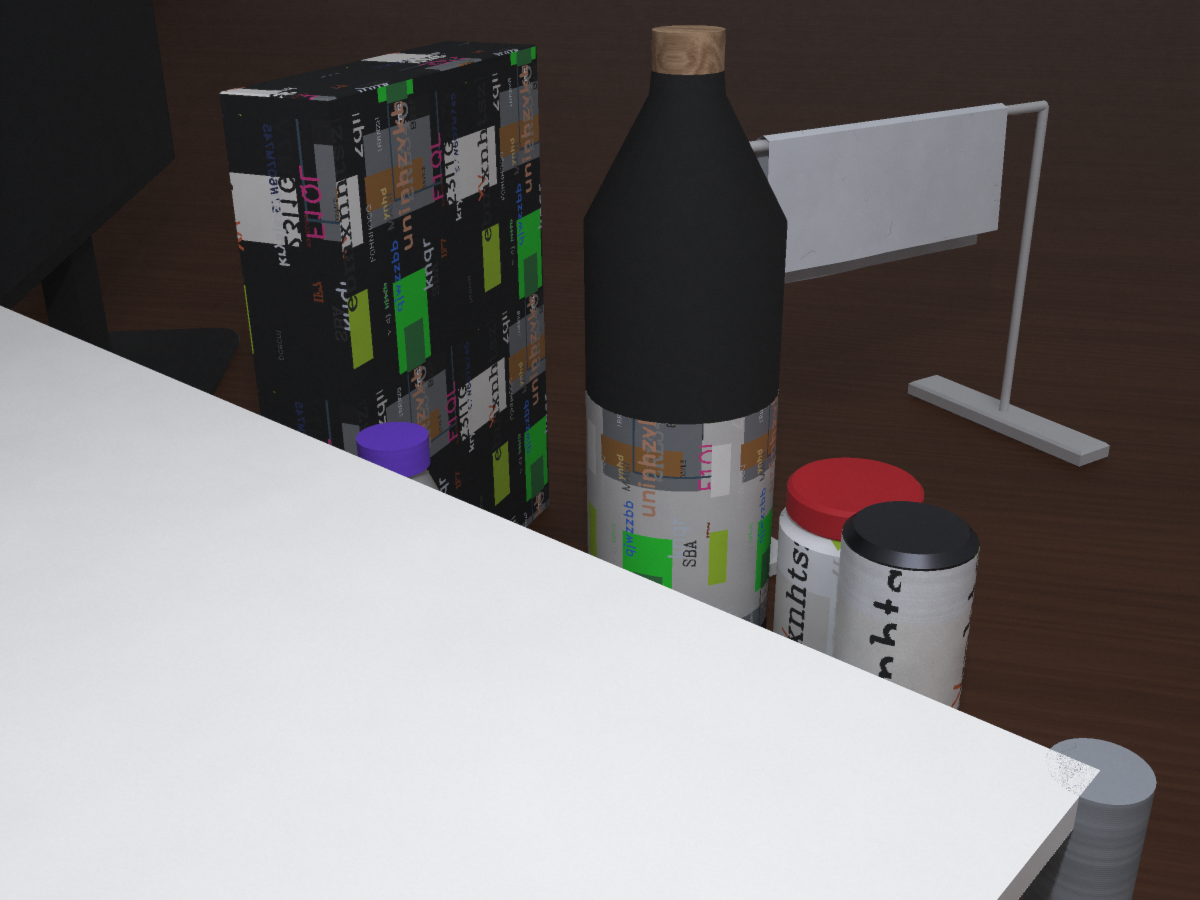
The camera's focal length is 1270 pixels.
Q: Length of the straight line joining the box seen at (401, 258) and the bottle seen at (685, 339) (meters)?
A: 0.159 m
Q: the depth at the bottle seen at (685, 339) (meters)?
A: 0.524 m
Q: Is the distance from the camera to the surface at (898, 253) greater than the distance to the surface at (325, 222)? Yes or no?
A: Yes
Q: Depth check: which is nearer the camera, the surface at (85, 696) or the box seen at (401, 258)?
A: The surface at (85, 696)
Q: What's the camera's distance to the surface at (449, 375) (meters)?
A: 0.665 m
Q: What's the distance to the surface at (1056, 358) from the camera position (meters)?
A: 1.053 m
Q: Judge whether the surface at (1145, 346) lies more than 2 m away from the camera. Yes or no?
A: No
